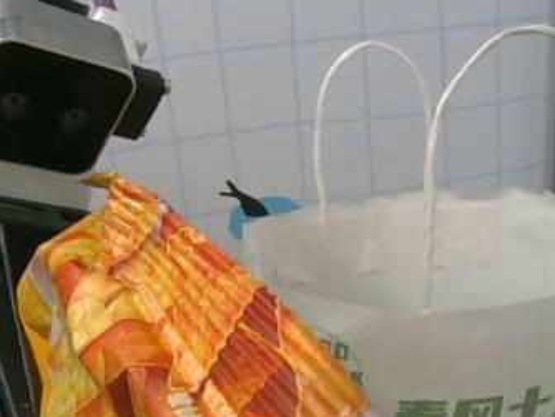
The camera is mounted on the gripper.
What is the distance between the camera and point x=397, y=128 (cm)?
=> 76.4 cm.
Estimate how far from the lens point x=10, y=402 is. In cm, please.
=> 14.6 cm.
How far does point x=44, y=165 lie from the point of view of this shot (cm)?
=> 19.7 cm.
